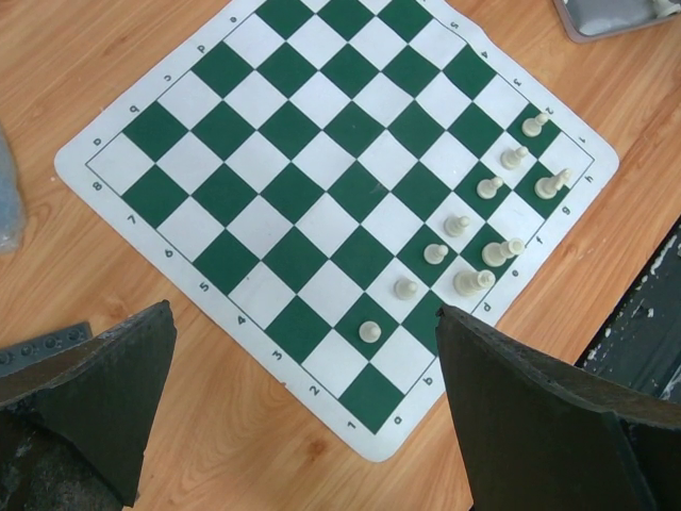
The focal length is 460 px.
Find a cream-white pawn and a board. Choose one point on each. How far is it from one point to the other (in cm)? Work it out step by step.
Cream-white pawn: at (471, 281), depth ≈ 35.5 cm
Board: at (283, 160), depth ≈ 36.3 cm
Gap in the image plane ≈ 17.4 cm
Depth gap = 36.3 - 35.5 = 0.8 cm
Total distance = √(gap in the image plane² + depth gap²) = √(17.4² + 0.8²) = 17.4 cm
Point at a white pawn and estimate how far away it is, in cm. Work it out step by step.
Location: (547, 188)
Opposite edges: (538, 196), (566, 168)
Apparent span = √((566 - 538)² + (196 - 168)²) = 40 px
Actual span ≈ 3.0 cm
Depth = focal length · actual span / apparent span = 460 · 3.0 / 40 = 34.5 cm
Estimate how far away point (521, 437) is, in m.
0.09
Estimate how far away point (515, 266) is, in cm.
36.9
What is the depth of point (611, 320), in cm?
37.2
